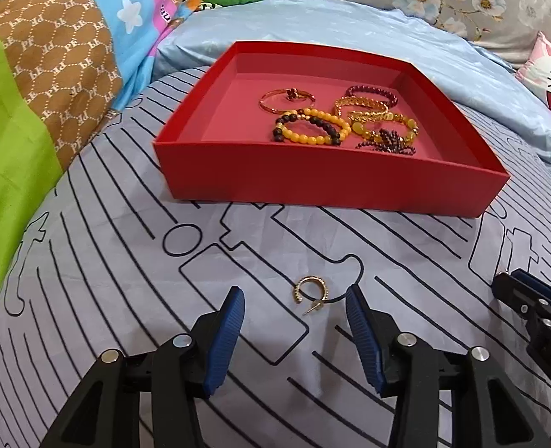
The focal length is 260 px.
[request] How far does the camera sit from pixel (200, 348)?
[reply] 0.077 metres
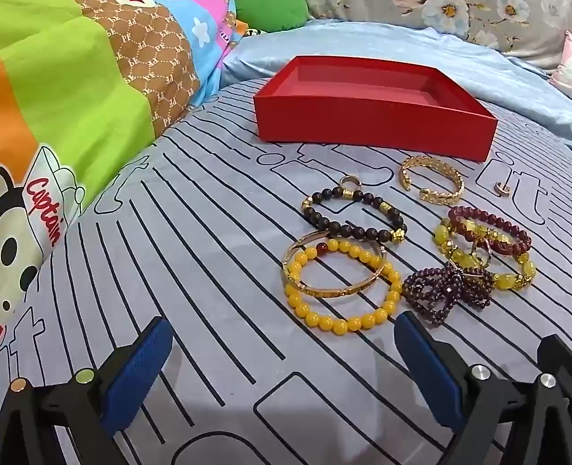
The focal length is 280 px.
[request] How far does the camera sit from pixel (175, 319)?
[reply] 0.144 metres
